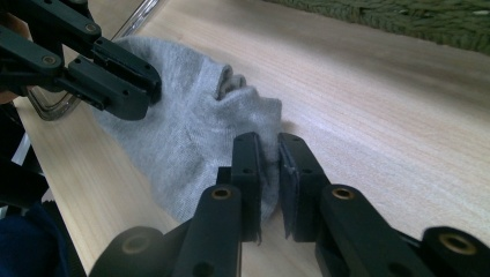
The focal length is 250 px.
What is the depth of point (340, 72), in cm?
12.3
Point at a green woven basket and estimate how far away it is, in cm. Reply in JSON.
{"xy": [450, 22], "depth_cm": 9.7}
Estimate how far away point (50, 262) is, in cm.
23.3
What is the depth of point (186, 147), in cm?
11.7
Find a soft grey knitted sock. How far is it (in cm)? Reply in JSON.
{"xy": [209, 109], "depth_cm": 10.9}
